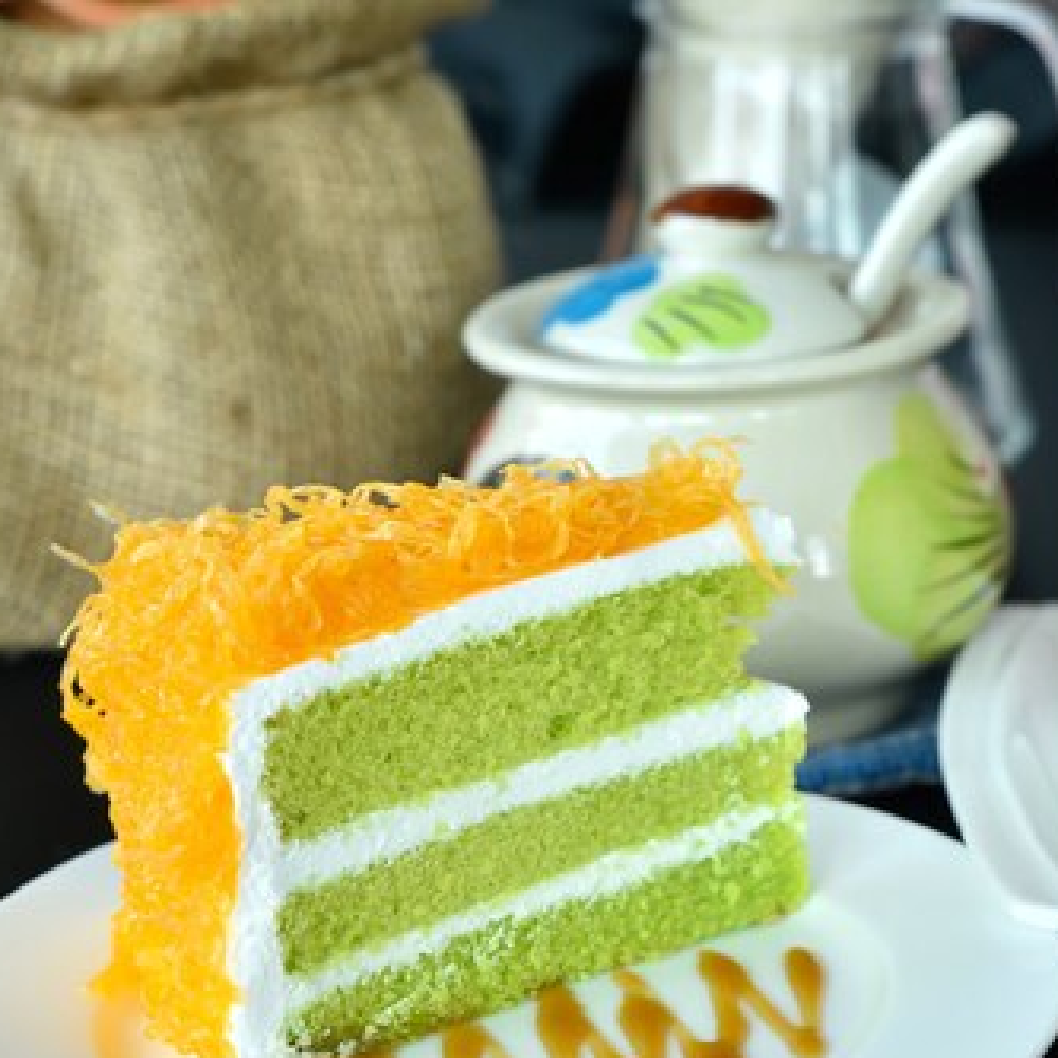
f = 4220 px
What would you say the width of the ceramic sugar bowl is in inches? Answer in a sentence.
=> The width across the ceramic sugar bowl works out to 4.0 inches.
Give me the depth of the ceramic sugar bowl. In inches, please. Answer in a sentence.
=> The estimated depth of the ceramic sugar bowl from the camera is 29.0 inches.
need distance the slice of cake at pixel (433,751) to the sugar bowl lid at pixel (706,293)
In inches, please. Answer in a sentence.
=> The segment joining the slice of cake at pixel (433,751) and the sugar bowl lid at pixel (706,293) has a length of 4.8 inches.
